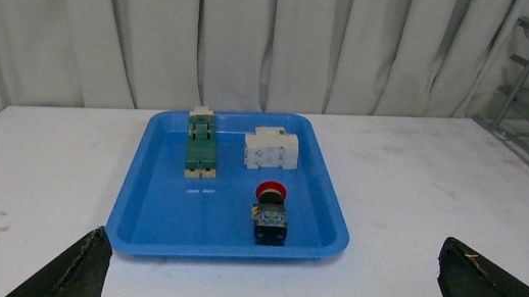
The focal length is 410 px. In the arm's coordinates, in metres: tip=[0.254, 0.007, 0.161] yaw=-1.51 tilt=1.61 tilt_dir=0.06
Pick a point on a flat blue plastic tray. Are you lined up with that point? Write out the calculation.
Flat blue plastic tray: at (172, 214)
Going straight down, the gripper lands: below the image
Gap right in the image ≈ -0.076 m
Gap up in the image ≈ 0.333 m
Image right, in the arm's axes = (cos(yaw), sin(yaw)) = (cos(-1.51), sin(-1.51)) = (0.061, -0.998)
Image up, in the arm's axes = (-sin(yaw), cos(yaw)) = (0.998, 0.061)
Move = gap right × image right + gap up × image up = -0.076 × (0.061, -0.998) + 0.333 × (0.998, 0.061) = (0.328, 0.096) m
Target = tip + move = (0.254, 0.007) + (0.328, 0.096) = (0.582, 0.103) m
Length of the move = √(0.328² + 0.096²) = 0.342 m
Lined up (within 0.02 m)? 0.342 ≥ 0.02, so no
